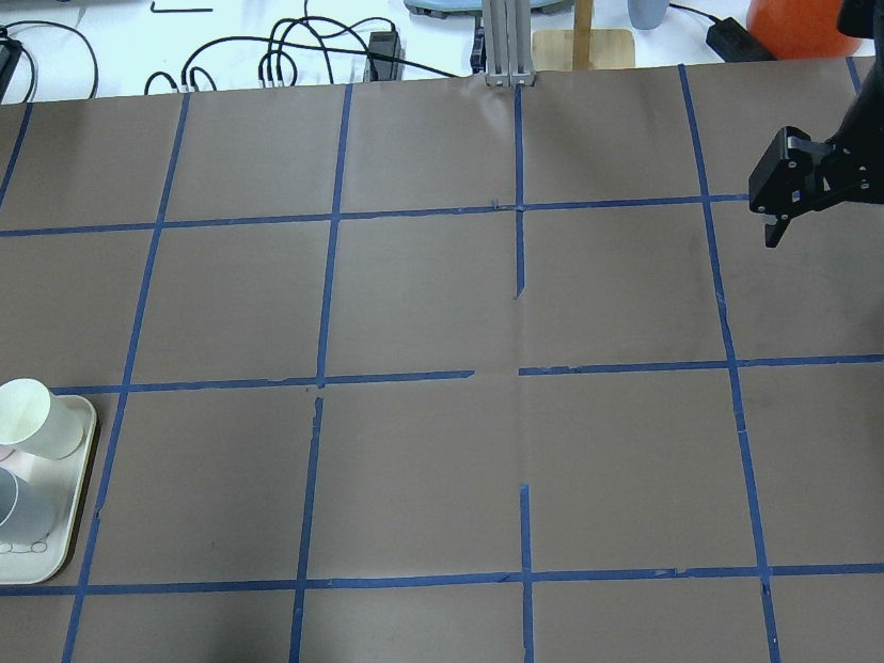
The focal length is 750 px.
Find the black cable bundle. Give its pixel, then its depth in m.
(378, 45), 1.212 m
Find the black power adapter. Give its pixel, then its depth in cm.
(731, 41), 115.6 cm
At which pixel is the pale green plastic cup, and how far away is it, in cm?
(24, 413), 85.0 cm
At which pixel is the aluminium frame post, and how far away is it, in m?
(508, 24), 0.971 m
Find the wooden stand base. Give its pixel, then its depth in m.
(581, 46), 1.139 m
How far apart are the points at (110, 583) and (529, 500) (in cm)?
46.1
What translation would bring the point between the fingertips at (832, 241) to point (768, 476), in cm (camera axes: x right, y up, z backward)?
3.8, -21.0, -24.7
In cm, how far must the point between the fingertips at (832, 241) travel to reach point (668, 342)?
33.2
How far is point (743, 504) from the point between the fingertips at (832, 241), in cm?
33.5
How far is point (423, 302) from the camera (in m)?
0.933
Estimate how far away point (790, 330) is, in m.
0.889
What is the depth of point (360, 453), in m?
0.853
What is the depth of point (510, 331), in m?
0.907
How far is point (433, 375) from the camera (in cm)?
89.0
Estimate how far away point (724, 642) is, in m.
0.748
